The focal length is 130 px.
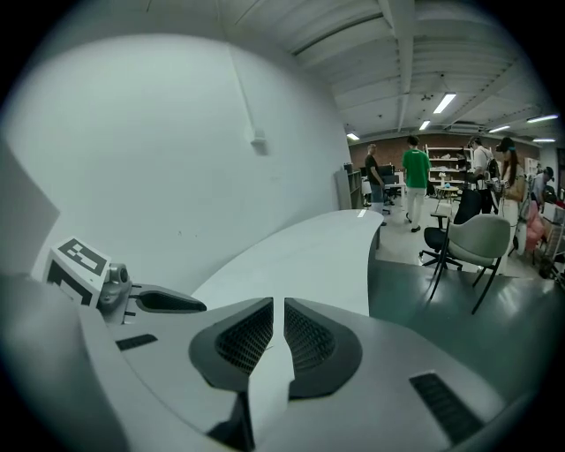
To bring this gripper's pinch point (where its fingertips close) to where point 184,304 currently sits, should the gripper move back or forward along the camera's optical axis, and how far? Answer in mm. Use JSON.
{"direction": "forward", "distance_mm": 52}

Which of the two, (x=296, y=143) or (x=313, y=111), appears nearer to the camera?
(x=296, y=143)

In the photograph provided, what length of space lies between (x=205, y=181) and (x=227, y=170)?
12.0 centimetres

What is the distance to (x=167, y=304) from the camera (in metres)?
0.145

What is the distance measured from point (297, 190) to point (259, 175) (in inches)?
13.54

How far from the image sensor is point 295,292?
0.353 metres

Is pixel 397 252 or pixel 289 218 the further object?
pixel 397 252

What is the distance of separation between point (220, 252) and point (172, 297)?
45.3 centimetres

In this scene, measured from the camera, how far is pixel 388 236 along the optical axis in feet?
6.831

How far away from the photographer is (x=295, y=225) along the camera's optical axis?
87.3cm

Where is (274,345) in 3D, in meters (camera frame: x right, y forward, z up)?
(-0.012, 0.225, -0.232)

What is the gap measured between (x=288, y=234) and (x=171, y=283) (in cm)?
61.2

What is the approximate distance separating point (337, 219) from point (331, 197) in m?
0.683

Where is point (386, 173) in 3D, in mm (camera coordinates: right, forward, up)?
(2839, 2856, 1565)

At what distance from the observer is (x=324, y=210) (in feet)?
4.184

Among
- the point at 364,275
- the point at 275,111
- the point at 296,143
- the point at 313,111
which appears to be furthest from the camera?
the point at 313,111

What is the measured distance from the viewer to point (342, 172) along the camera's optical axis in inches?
52.41

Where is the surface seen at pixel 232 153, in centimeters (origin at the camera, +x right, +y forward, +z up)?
(-23.3, 58.5, 38.9)

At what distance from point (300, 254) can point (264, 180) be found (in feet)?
1.549

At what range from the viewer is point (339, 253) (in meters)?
0.464

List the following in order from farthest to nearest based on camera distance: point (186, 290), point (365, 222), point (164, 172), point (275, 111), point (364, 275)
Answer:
point (275, 111) → point (365, 222) → point (186, 290) → point (164, 172) → point (364, 275)

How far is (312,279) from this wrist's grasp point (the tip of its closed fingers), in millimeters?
309

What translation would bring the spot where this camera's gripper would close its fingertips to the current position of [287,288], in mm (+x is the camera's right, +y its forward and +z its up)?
(29, 270, -112)

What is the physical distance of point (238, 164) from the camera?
61.7 cm

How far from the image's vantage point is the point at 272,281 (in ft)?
1.382

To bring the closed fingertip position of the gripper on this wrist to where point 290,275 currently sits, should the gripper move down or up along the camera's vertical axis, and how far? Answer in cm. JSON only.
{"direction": "down", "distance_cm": 9.0}
